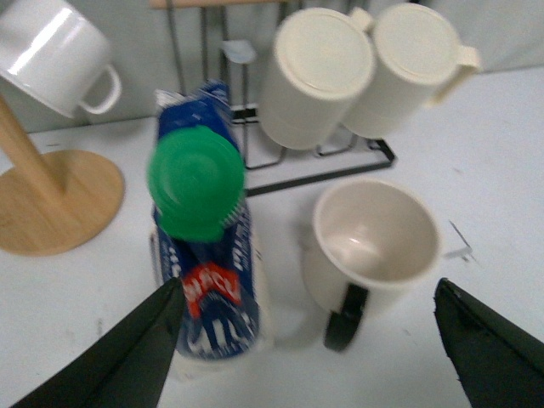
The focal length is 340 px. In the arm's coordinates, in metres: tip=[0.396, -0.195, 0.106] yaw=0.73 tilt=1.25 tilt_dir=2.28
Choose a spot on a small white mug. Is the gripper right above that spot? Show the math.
Small white mug: at (55, 51)
Going straight down, the gripper lands: below the image
Offset right in the image ≈ -0.155 m
Offset up in the image ≈ 0.180 m
Image right, in the arm's axes = (cos(yaw), sin(yaw)) = (cos(0.73), sin(0.73)) = (0.745, 0.667)
Image up, in the arm's axes = (-sin(yaw), cos(yaw)) = (-0.667, 0.745)
Move = offset right × image right + offset up × image up = -0.155 × (0.745, 0.667) + 0.180 × (-0.667, 0.745) = (-0.236, 0.031) m
New position = tip + move = (0.396, -0.195) + (-0.236, 0.031) = (0.160, -0.164) m
Length of the move = √((-0.236)² + 0.031²) = 0.238 m
Lined up (within 0.02 m)? 0.238 ≥ 0.02, so no
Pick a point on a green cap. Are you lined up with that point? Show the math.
Green cap: at (195, 183)
Going straight down, the gripper lands: below the image
Offset right in the image ≈ -0.033 m
Offset up in the image ≈ 0.022 m
Image right, in the arm's axes = (cos(yaw), sin(yaw)) = (cos(0.73), sin(0.73)) = (0.745, 0.667)
Image up, in the arm's axes = (-sin(yaw), cos(yaw)) = (-0.667, 0.745)
Move = offset right × image right + offset up × image up = -0.033 × (0.745, 0.667) + 0.022 × (-0.667, 0.745) = (-0.039, -0.006) m
New position = tip + move = (0.396, -0.195) + (-0.039, -0.006) = (0.357, -0.201) m
Length of the move = √((-0.039)² + (-0.006)²) = 0.039 m
Lined up (within 0.02 m)? 0.039 ≥ 0.02, so no
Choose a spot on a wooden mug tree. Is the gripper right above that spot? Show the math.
Wooden mug tree: at (50, 199)
Going straight down, the gripper lands: below the image
Offset right in the image ≈ -0.201 m
Offset up in the image ≈ 0.161 m
Image right, in the arm's axes = (cos(yaw), sin(yaw)) = (cos(0.73), sin(0.73)) = (0.745, 0.667)
Image up, in the arm's axes = (-sin(yaw), cos(yaw)) = (-0.667, 0.745)
Move = offset right × image right + offset up × image up = -0.201 × (0.745, 0.667) + 0.161 × (-0.667, 0.745) = (-0.257, -0.014) m
New position = tip + move = (0.396, -0.195) + (-0.257, -0.014) = (0.139, -0.209) m
Length of the move = √((-0.257)² + (-0.014)²) = 0.257 m
Lined up (within 0.02 m)? 0.257 ≥ 0.02, so no
